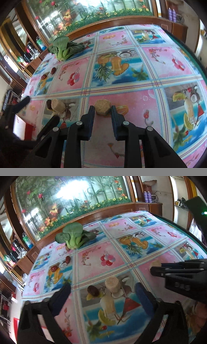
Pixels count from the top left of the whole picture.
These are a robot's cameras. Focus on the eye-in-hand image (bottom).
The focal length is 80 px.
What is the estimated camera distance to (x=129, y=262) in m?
0.190

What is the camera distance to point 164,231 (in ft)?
0.792

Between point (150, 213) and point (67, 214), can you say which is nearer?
point (150, 213)

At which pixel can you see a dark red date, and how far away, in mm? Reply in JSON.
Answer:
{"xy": [92, 290], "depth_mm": 149}

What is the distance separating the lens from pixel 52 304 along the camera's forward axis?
0.198ft

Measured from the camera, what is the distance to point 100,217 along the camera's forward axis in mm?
1021

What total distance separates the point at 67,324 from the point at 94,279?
12.7 cm

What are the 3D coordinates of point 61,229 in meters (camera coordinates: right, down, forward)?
(-0.574, -0.447, 0.953)

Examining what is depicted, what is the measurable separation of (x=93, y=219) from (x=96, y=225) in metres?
0.740

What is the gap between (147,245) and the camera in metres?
0.211

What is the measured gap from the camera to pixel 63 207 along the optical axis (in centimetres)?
84.8

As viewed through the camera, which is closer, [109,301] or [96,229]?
[109,301]

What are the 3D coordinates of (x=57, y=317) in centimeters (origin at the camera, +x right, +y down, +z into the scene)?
(-10.7, 13.3, 12.9)

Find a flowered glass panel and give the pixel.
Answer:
(72, 201)

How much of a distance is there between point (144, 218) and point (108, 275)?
380 mm

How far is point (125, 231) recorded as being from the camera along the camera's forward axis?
29.9cm

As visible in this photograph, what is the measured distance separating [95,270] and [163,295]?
0.169 m

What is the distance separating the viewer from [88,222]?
1.018 m

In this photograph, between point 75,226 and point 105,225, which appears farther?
point 105,225

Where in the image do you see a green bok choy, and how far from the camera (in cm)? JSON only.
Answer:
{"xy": [73, 237], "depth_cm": 27.3}
